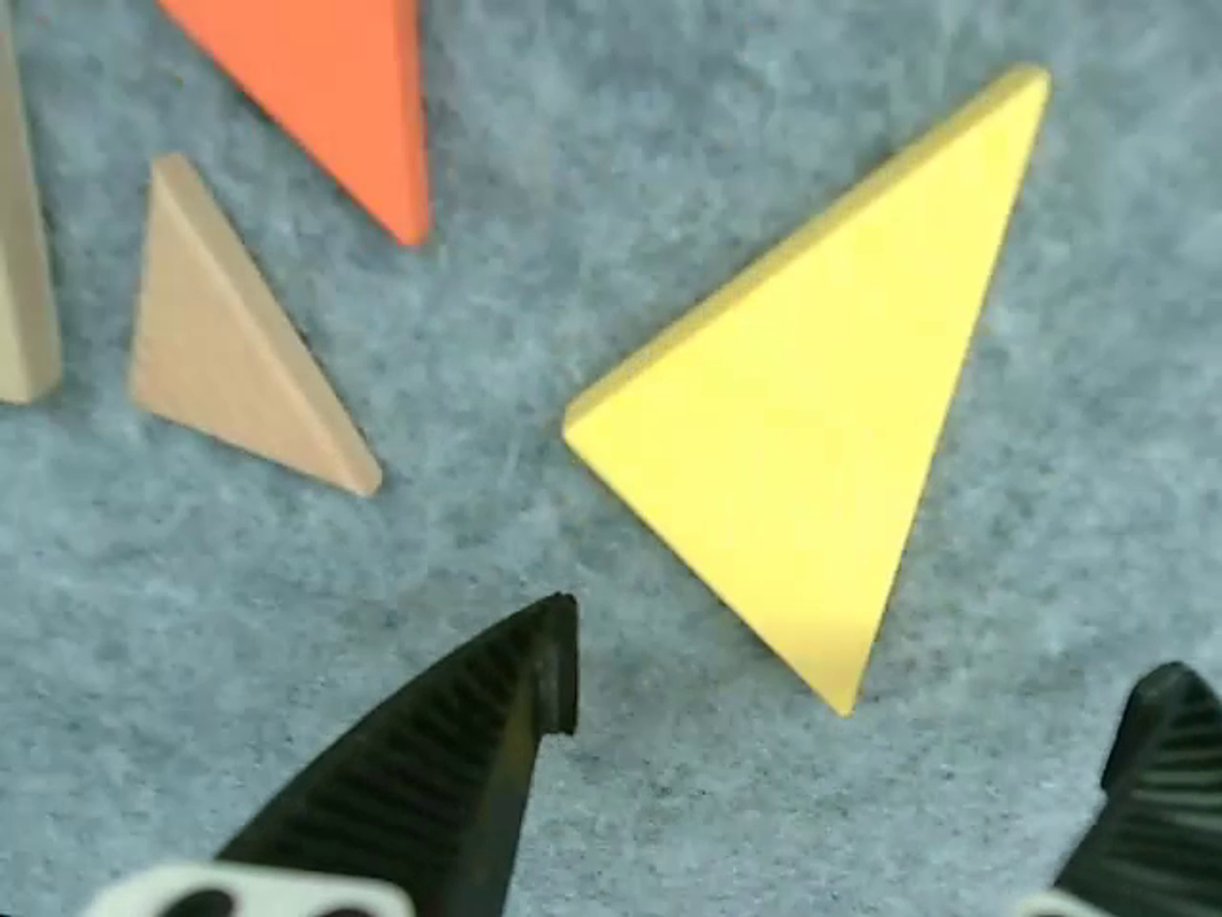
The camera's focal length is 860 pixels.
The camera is 104 millimetres above the table.
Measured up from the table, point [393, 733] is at 45 millimetres.
